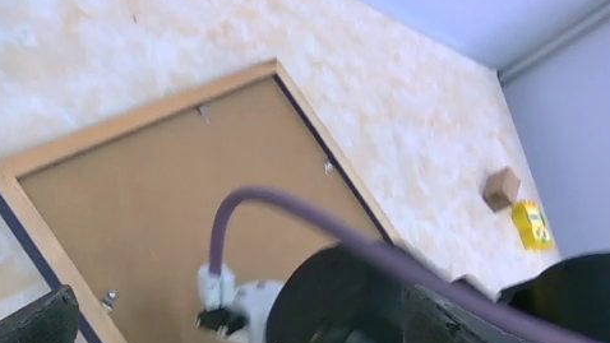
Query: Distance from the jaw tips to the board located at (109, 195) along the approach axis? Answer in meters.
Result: ~0.212 m
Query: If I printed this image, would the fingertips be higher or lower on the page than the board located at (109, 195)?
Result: lower
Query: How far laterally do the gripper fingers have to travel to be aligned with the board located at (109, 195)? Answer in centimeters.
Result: 10.1 cm left
